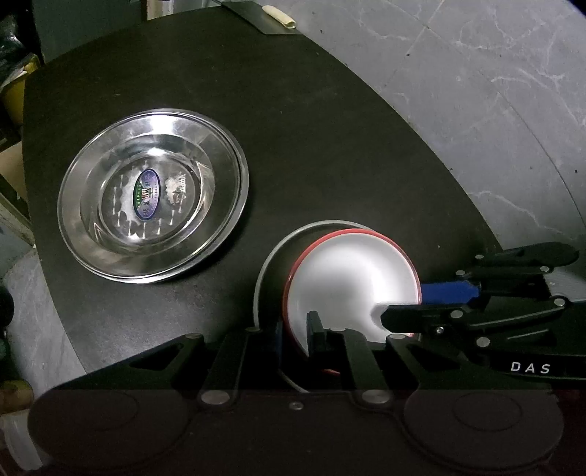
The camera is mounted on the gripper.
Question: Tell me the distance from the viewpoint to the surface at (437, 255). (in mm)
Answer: Around 286 mm.

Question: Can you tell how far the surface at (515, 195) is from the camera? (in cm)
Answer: Around 28.4 cm.

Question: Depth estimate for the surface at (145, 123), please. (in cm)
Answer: Around 20.9 cm.

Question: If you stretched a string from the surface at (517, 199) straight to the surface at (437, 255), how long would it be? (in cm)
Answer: Around 16.6 cm.

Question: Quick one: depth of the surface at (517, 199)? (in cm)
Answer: Around 28.5 cm.

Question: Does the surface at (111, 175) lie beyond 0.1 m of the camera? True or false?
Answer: True.

